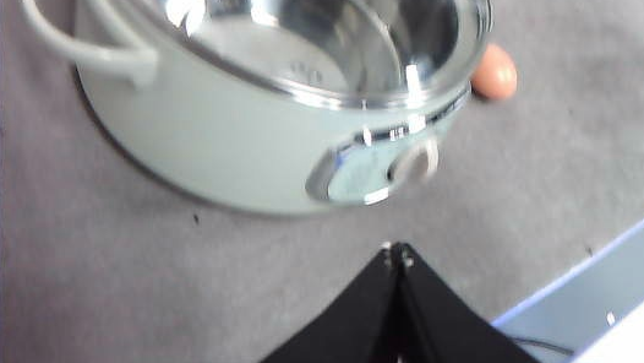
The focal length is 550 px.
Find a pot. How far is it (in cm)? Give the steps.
Location: (228, 113)
Endpoints: (37, 35), (487, 35)
Size in pixels = 487 - 37 = 450 px
Real size ≈ 24.3 cm
Depth = focal length · real size / size in pixels = 550 · 24.3 / 450 = 29.7 cm
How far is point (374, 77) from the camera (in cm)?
42.9
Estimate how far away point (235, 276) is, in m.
0.341
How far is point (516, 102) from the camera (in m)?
0.551
